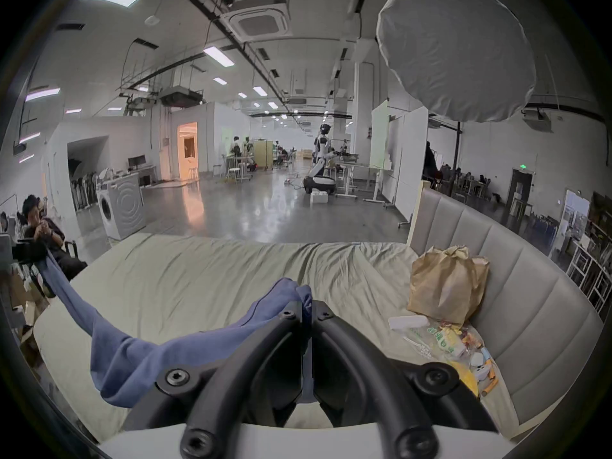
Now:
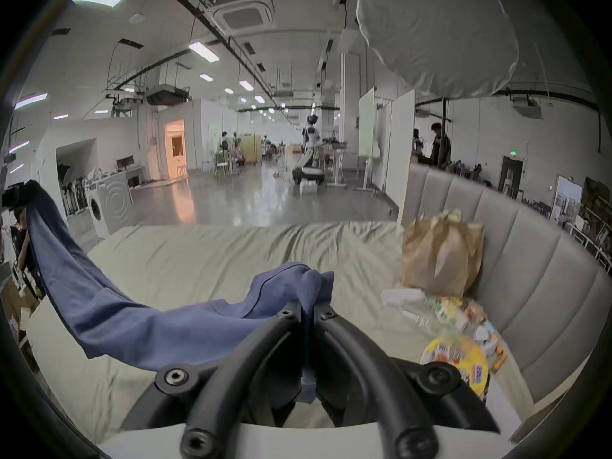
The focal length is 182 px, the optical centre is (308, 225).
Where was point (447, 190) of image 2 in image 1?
[457, 221]
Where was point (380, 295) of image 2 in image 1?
[387, 321]
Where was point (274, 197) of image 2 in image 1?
[283, 204]
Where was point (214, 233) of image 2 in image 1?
[228, 248]
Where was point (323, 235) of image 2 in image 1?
[335, 257]
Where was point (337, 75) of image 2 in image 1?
[350, 84]
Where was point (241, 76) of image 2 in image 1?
[255, 82]
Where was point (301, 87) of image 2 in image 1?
[314, 94]
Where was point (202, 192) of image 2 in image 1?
[212, 195]
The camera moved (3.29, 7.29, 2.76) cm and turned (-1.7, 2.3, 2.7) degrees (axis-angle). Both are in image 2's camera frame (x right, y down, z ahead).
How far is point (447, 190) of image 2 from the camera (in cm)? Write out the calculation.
Match in image 1: (457, 221)
Lens distortion: too large to triangulate
Depth ~ 58.0 cm
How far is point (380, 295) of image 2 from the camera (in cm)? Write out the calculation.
Match in image 1: (387, 321)
Lens distortion: too large to triangulate
Depth ~ 50.7 cm
